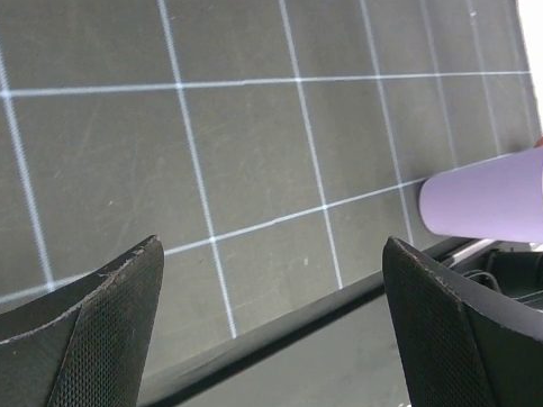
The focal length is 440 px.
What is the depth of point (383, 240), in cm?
41.2
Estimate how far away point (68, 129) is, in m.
0.256
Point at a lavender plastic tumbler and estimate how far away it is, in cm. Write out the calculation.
Pixel: (524, 196)
Endpoints: (503, 156), (503, 240)
Size in pixels = 240 - 156 = 84 px
Physical size: about 7.3 cm
Distance = focal length * physical size / size in pixels = 440 * 7.3 / 84 = 38.2 cm
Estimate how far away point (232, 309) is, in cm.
30.9
